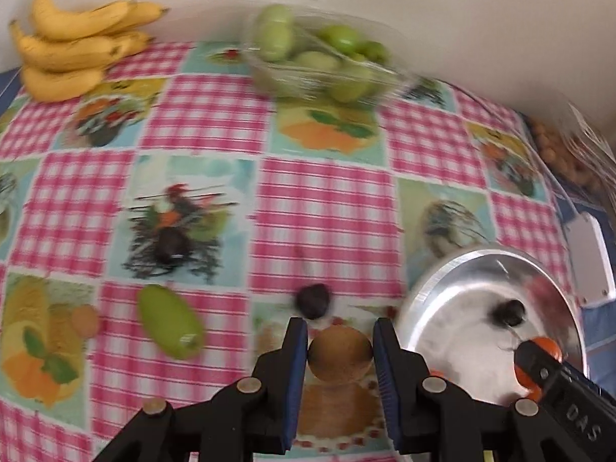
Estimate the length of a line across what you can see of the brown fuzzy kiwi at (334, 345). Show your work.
True size ≈ 2.5 cm
Edge pixels: (325, 327), (352, 380)
Size in pixels = √((352 - 325)² + (380 - 327)²) = 59 px
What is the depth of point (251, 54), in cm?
24.7
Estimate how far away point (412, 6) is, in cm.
30.2
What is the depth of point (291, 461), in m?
0.178
